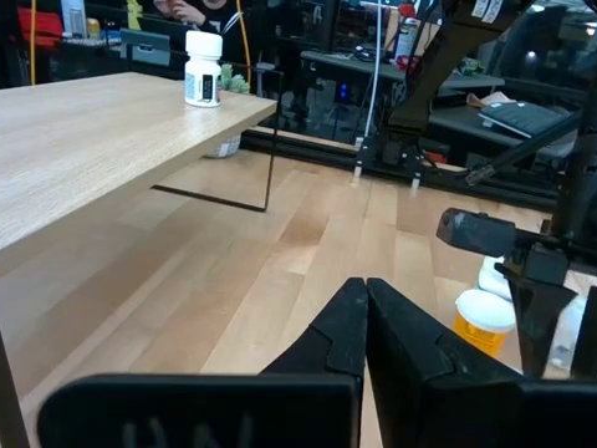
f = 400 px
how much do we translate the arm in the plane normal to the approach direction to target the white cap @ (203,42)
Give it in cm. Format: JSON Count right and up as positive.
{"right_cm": -13.7, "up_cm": 9.3}
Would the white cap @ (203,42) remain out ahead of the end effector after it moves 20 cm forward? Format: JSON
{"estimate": true}
